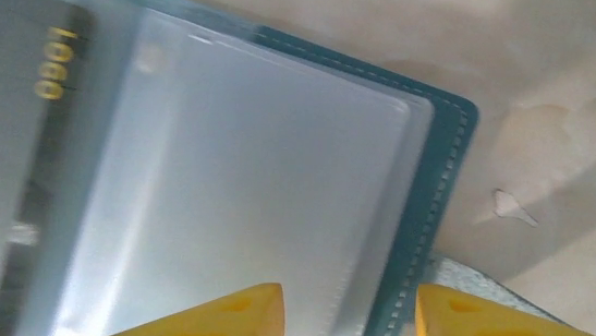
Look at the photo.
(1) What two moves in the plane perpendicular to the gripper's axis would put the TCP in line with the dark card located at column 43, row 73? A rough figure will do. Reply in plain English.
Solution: It's 0.07 metres left and 0.05 metres up in the gripper's frame.
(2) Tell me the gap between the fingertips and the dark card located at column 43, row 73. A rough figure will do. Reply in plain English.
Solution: About 0.08 metres.
